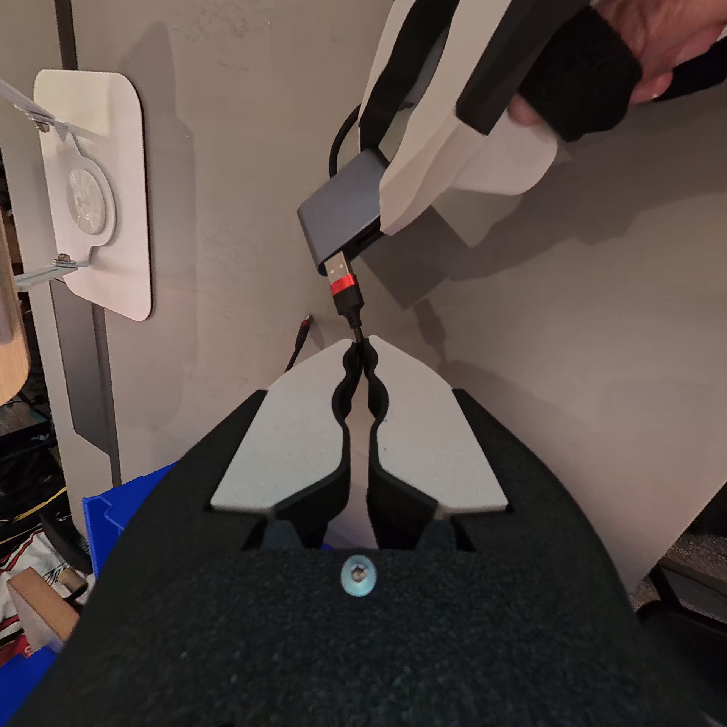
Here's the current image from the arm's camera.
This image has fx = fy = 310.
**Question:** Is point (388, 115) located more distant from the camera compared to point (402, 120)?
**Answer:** No

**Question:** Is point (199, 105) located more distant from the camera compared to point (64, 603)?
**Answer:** No

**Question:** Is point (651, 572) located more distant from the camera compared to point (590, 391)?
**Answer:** Yes

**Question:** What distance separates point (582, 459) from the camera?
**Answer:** About 19.9 cm

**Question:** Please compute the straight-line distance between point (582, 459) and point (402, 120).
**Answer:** About 24.3 cm

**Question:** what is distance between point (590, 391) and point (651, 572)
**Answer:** About 78.5 cm

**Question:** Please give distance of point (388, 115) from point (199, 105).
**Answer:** About 19.5 cm

